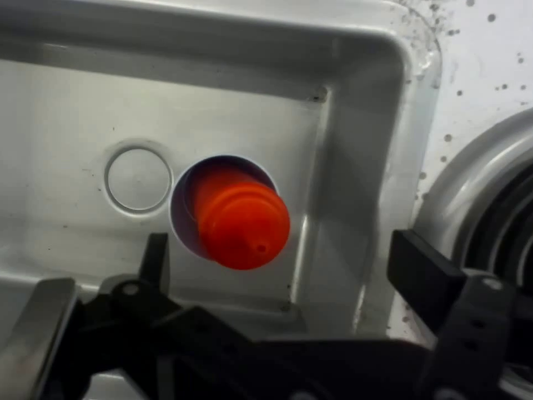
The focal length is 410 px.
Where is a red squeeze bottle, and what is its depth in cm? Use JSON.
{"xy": [240, 213], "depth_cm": 14.7}
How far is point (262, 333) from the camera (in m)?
0.232
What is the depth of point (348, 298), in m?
0.187
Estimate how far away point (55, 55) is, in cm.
23.4
